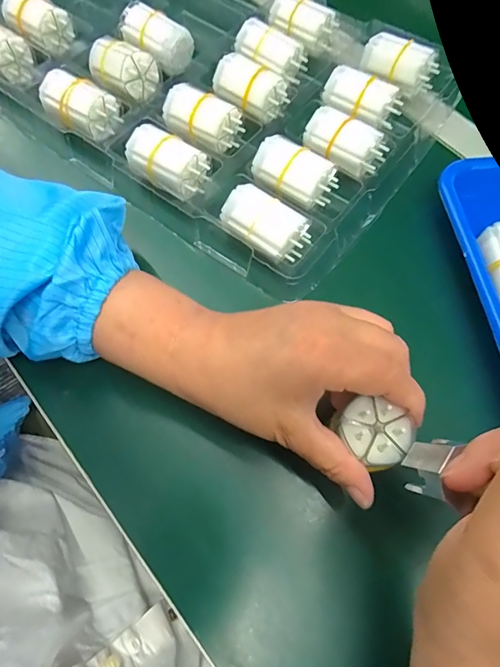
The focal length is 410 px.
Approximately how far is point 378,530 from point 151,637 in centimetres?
19.2

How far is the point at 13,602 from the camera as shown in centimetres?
21.6

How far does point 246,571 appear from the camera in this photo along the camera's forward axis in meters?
0.411

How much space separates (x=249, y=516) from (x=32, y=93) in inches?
17.44

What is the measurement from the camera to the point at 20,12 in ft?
1.215

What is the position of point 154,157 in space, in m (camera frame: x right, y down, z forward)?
(-0.072, -0.133, 0.309)

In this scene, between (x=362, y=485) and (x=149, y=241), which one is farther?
(x=149, y=241)

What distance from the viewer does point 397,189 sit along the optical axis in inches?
13.75

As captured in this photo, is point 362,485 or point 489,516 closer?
point 489,516

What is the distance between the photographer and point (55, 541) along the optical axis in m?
0.278

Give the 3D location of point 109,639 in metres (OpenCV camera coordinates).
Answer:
(-0.098, 0.215, 0.289)

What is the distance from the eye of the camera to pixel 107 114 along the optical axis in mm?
339

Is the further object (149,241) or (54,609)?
(149,241)

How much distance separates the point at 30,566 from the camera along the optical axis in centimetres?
23.7

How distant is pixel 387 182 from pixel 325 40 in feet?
0.565

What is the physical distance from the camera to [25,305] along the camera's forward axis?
0.231 metres

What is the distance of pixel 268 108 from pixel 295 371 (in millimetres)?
264

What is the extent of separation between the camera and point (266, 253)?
0.297m

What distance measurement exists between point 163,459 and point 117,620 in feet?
0.493

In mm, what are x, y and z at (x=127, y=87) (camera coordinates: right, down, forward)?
(-102, -206, 344)

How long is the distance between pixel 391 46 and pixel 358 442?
357 millimetres

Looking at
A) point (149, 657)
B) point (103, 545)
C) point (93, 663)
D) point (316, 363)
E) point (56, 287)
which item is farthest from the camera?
point (103, 545)

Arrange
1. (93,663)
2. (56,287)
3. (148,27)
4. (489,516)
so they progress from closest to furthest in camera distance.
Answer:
(489,516) < (56,287) < (93,663) < (148,27)
